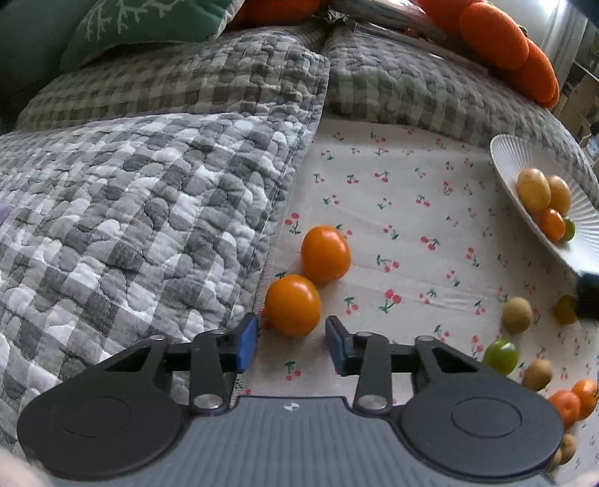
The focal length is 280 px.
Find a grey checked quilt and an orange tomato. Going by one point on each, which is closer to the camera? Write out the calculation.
Grey checked quilt: at (140, 225), depth ≈ 13.3 cm
Orange tomato: at (325, 249), depth ≈ 17.1 cm
Compare the depths: 13.3 < 17.1
Closer: grey checked quilt
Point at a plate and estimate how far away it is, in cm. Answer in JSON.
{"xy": [512, 154], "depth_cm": 24.2}
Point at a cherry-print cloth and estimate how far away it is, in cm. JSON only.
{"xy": [441, 245], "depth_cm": 20.4}
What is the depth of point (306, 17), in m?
0.35
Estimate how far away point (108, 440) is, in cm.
3.9
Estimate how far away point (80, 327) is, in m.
0.10
